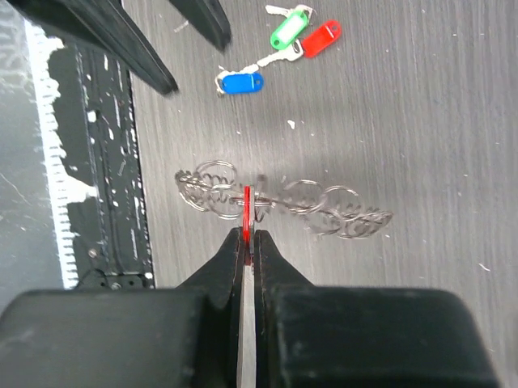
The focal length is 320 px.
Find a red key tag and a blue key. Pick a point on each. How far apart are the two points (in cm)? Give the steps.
Red key tag: at (328, 32), depth ≈ 34.6 cm
Blue key: at (235, 84), depth ≈ 36.7 cm
Difference in the image plane ≈ 11.5 cm
Depth difference = 36.7 - 34.6 = 2.1 cm
Straight-line distance = √(difference in the image plane² + depth difference²) = √(11.5² + 2.1²) = 11.7 cm
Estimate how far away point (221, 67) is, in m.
0.375
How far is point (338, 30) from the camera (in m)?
0.343
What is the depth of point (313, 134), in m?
0.368
